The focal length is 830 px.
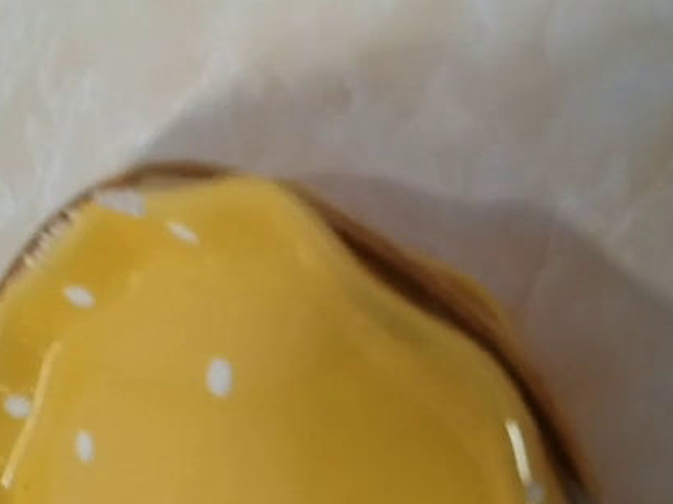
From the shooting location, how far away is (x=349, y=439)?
13.2 cm

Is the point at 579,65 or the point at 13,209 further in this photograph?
the point at 13,209

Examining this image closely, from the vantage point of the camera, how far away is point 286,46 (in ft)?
0.68

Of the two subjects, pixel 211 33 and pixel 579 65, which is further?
pixel 211 33

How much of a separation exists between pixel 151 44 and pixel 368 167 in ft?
0.30

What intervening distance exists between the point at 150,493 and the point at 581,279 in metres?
0.10

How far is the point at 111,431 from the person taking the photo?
0.593 feet

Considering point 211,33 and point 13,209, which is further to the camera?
point 13,209

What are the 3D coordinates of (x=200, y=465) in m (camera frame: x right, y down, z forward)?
(-0.027, 0.042, 0.159)

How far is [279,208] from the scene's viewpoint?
13.0cm

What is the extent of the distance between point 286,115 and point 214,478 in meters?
0.09

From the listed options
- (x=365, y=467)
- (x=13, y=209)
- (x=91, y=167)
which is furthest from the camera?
(x=13, y=209)

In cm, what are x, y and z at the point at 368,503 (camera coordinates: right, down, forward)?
(0.5, 4.0, 12.8)

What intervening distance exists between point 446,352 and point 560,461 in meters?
0.03

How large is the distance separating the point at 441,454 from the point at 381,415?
1.3cm

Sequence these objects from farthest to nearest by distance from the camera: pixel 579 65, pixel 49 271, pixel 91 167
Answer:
pixel 91 167, pixel 49 271, pixel 579 65

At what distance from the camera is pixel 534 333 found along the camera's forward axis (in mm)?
160

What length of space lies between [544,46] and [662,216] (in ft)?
0.14

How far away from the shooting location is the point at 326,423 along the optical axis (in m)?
0.14

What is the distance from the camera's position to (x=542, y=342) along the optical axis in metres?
0.16

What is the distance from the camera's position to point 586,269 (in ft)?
0.51

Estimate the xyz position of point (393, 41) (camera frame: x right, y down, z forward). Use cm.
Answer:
(1.3, -4.8, 18.6)

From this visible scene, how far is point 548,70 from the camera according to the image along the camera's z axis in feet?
0.53
